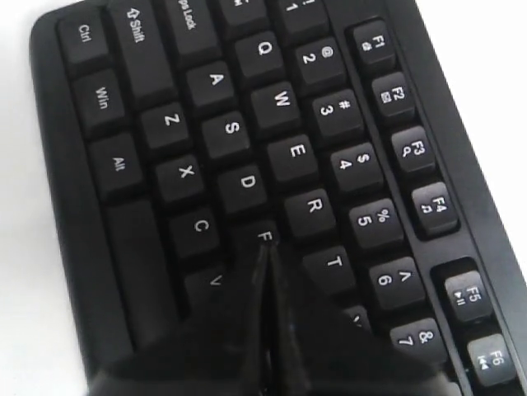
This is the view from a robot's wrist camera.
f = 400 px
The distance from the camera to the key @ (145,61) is 14 cm.
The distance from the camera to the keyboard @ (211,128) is 14 cm.
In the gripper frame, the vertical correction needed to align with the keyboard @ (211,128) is 4 cm up.
